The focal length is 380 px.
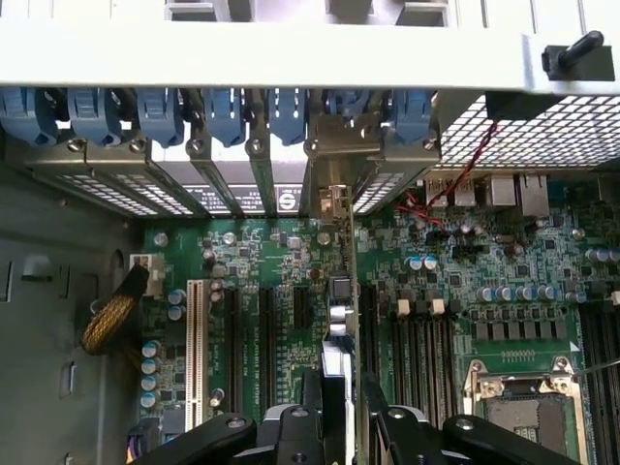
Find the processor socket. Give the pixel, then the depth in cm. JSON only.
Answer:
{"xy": [529, 407], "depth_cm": 23.3}

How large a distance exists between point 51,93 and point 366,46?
9.8 centimetres

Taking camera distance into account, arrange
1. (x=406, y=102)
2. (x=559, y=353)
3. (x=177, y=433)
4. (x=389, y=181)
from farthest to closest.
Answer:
1. (x=559, y=353)
2. (x=177, y=433)
3. (x=389, y=181)
4. (x=406, y=102)

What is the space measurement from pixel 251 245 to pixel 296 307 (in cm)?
4.8

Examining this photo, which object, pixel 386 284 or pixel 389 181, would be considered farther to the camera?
pixel 386 284

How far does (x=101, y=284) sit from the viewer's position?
7.74 inches

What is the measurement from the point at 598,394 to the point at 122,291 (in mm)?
286

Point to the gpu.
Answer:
[341,290]

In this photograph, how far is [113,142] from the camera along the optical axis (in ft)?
0.41

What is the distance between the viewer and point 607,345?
0.24 m

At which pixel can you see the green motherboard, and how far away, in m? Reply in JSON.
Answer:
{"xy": [270, 253], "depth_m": 0.239}

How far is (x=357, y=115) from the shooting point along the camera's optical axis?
131 mm

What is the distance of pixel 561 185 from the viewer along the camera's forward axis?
0.25m

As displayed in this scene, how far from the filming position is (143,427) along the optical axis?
0.687 feet

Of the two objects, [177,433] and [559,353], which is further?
[559,353]

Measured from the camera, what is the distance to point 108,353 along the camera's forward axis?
19.8 centimetres

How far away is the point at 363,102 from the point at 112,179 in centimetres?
9.9

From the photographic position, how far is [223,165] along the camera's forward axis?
0.456 feet

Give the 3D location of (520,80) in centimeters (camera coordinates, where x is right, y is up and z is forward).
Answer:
(5.4, 4.0, 9.6)

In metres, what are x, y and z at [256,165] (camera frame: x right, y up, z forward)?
(-0.019, 0.026, 0.140)
